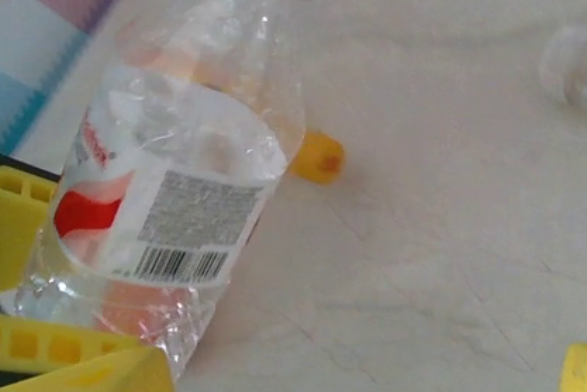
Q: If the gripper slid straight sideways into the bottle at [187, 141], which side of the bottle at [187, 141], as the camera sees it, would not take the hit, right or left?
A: Left
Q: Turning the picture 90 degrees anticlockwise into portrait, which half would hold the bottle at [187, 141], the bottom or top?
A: Bottom
